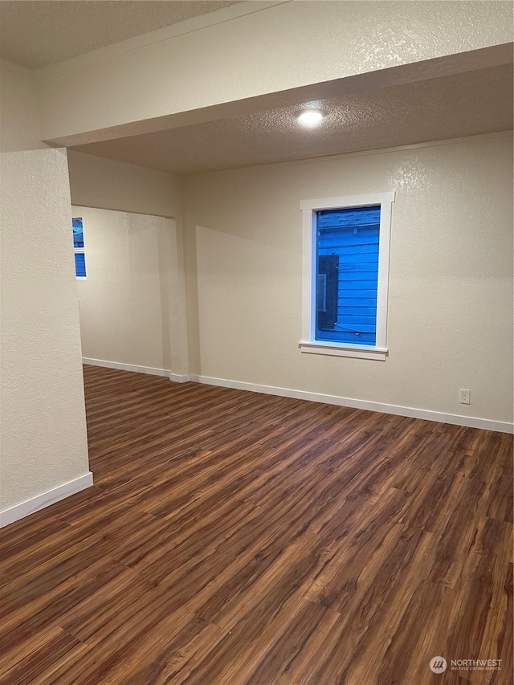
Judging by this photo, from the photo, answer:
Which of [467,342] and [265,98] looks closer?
[265,98]

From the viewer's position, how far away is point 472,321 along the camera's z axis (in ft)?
13.0

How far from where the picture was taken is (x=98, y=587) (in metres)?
2.08

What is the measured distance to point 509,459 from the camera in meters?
3.38

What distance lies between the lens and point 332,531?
252 centimetres

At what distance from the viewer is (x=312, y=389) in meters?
4.91

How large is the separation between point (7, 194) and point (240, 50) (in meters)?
1.46

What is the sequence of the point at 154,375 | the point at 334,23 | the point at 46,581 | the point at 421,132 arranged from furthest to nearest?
1. the point at 154,375
2. the point at 421,132
3. the point at 46,581
4. the point at 334,23

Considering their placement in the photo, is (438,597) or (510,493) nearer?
(438,597)

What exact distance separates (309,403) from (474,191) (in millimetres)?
2518

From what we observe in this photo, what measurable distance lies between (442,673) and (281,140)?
3699 mm

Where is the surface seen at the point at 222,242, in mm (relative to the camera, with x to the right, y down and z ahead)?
(-397, -1166, 5270)

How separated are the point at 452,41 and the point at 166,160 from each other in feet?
11.4

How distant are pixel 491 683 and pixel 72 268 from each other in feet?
9.40

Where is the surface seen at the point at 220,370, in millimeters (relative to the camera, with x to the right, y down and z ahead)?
(-449, 345, 5574)

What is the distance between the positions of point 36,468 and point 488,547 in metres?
2.58

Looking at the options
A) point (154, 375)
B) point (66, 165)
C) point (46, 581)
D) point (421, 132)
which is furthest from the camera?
point (154, 375)

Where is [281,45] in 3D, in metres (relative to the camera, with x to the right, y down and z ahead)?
(0.10, -1.21, 1.84)

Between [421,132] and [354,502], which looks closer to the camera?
[354,502]

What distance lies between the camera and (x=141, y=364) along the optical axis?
633 cm

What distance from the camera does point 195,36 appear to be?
6.69 ft

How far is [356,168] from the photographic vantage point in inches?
170

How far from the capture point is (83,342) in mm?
6973
